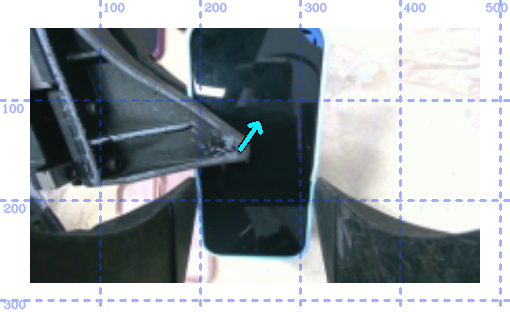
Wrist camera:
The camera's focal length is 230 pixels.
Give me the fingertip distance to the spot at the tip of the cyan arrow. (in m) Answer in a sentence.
From the fingertips, the distance to the spot at the tip of the cyan arrow comes to 0.041 meters.
